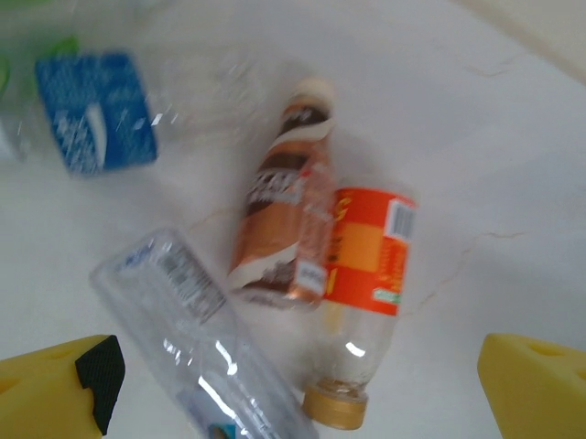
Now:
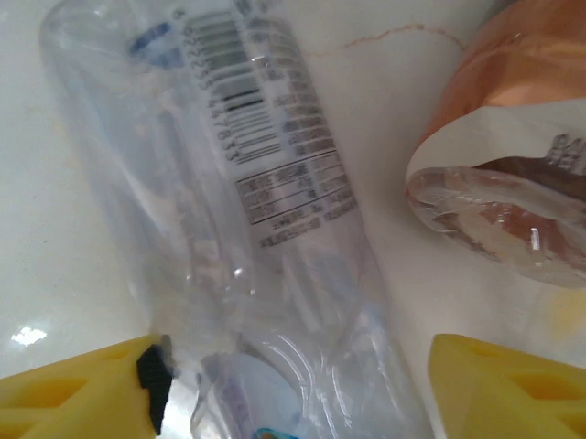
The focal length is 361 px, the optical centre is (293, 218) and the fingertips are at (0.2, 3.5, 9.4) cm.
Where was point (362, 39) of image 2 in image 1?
[197, 223]
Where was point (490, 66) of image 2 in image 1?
[242, 245]
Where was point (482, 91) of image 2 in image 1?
[240, 257]
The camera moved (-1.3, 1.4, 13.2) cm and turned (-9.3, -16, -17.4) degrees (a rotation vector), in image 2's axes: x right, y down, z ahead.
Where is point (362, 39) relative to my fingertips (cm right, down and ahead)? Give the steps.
In image 1: (197, 223)
Lens distortion: small
With the camera's turn undone = (197, 223) rotated by (9.3, 16, 17.4) degrees = (310, 152)
Parallax in y = 152 - 39 = 113 px
Pixels from centre = 152 - 218 = -66 px
Depth = (focal length × move down - pixels from centre × move ahead) / parallax = (361 × 1.4 - (-66) × 13.2) / 113 = (505.4 - (-871.2)) / 113 = 1376.6 / 113 = 12.2 cm
Right of the camera = (x - centre x) × depth / focal length = (362 - 293) × 12.2 / 361 = 2.3 cm
Down from the camera = (y - centre y) × depth / focal length = (39 - 218) × 12.2 / 361 = -6.0 cm
Offset = (right, down, depth) - fingertips = (2.3, -6.0, 12.2) - (0.2, 3.5, 9.4) = (2.1, -9.5, 2.8) cm
Would the fingertips close on that exact spot? no
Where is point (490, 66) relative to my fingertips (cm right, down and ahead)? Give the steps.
In image 1: (242, 245)
Lens distortion: small
With the camera's turn undone = (242, 245) rotated by (9.3, 16, 17.4) degrees = (345, 186)
Parallax in x = 345 - 490 = -145 px
Pixels from centre = 345 - 293 = 52 px
Depth = (focal length × move right - pixels from centre × move ahead) / parallax = (361 × (-1.3) - 52 × 13.2) / (-145) = (-469.3 - 686.4) / (-145) = -1155.7 / (-145) = 8.0 cm
Right of the camera = (x - centre x) × depth / focal length = (490 - 293) × 8.0 / 361 = 4.4 cm
Down from the camera = (y - centre y) × depth / focal length = (66 - 218) × 8.0 / 361 = -3.4 cm
Offset = (right, down, depth) - fingertips = (4.4, -3.4, 8.0) - (0.2, 3.5, 9.4) = (4.2, -6.9, -1.4) cm
Would the fingertips close on that exact spot? no
